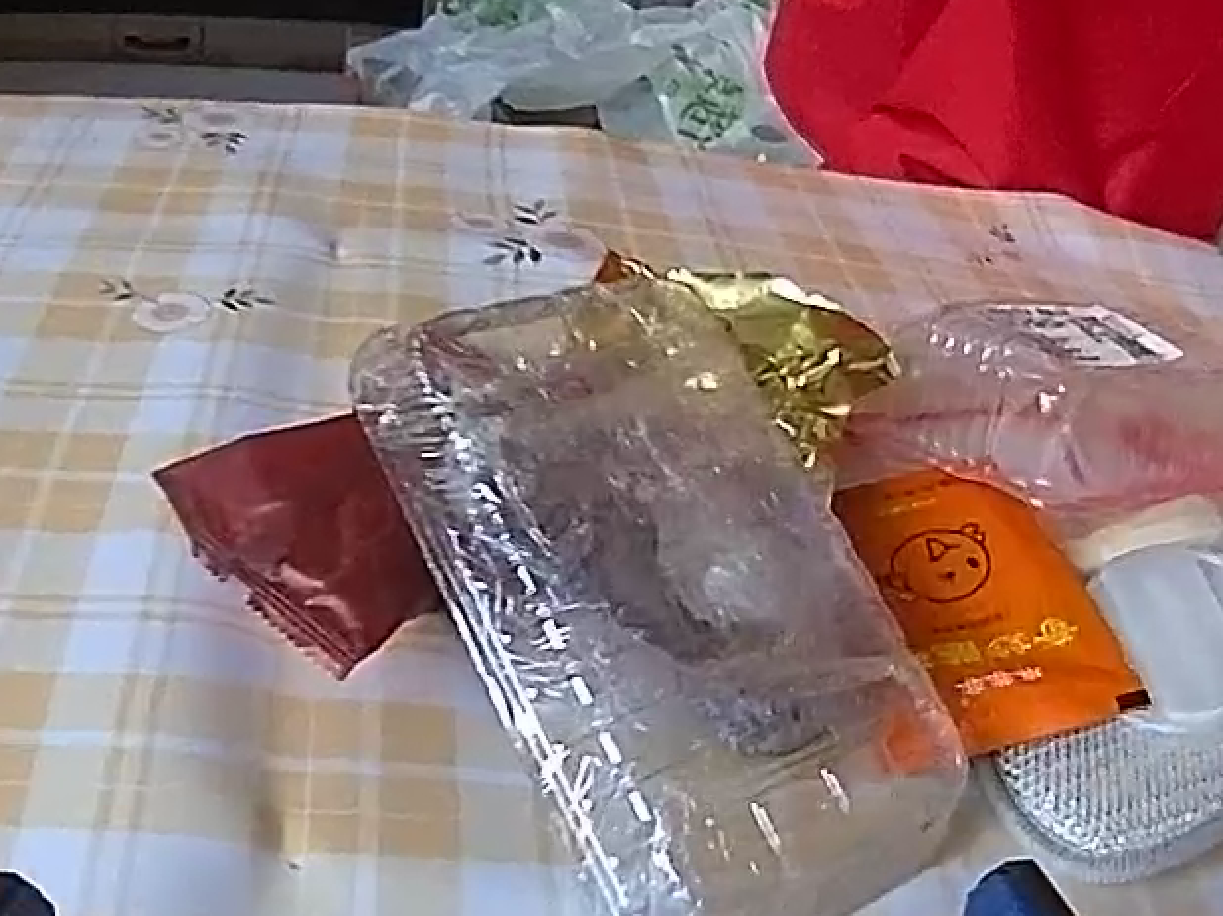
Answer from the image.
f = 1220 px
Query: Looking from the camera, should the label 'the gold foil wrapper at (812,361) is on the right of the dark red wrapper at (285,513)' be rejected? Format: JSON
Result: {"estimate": "no"}
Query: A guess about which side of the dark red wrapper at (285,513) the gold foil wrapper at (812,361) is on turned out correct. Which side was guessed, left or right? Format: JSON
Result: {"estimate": "right"}
